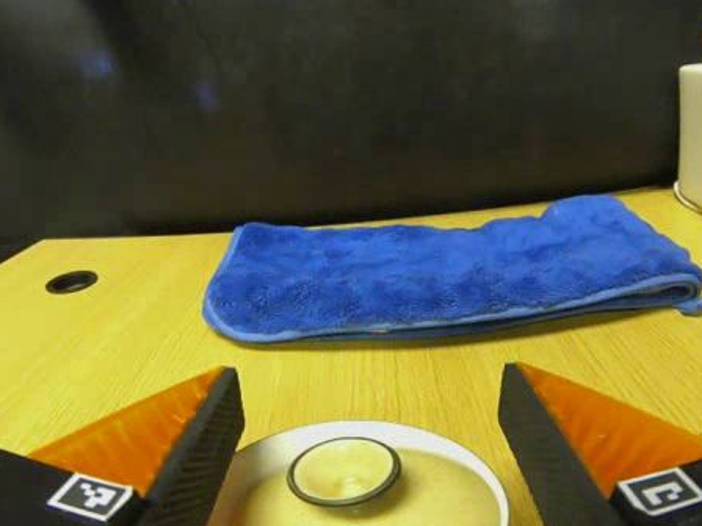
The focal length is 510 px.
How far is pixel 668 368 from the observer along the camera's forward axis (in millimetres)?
226

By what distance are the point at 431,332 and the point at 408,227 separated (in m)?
0.136

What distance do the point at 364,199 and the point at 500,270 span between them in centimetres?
23.3

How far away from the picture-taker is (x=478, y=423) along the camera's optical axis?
0.223 metres

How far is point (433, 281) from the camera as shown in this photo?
0.299 m

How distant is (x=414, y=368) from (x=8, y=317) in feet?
1.100

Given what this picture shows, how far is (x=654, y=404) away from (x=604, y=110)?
359mm

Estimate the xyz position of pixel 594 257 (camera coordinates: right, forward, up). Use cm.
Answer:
(15.4, 29.4, -0.2)

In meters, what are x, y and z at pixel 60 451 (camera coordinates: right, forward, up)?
(-0.069, 0.099, -0.056)

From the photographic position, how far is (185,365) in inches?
11.72

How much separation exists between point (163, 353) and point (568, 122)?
427mm

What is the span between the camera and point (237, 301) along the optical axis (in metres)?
0.315

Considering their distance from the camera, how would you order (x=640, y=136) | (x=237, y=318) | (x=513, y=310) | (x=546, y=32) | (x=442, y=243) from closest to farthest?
(x=513, y=310), (x=237, y=318), (x=442, y=243), (x=546, y=32), (x=640, y=136)

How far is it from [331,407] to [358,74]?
0.336 metres

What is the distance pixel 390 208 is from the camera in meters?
0.508

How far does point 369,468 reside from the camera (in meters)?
0.132

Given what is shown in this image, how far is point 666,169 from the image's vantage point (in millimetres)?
466

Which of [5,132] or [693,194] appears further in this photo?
[5,132]

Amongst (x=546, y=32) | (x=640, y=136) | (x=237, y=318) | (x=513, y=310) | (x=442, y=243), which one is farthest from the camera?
(x=640, y=136)

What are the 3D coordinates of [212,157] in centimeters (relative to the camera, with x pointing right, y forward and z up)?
(-14.2, 48.4, 11.8)

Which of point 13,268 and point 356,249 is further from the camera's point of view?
point 13,268

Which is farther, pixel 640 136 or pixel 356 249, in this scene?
pixel 640 136

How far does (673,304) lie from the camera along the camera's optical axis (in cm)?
27.4
